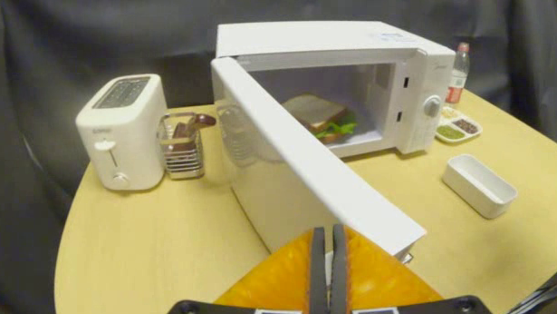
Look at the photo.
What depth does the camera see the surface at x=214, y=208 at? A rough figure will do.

21 inches.

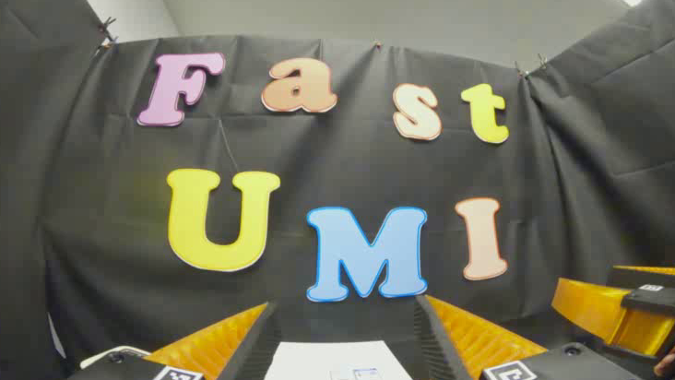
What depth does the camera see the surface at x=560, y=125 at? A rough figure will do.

38 inches.

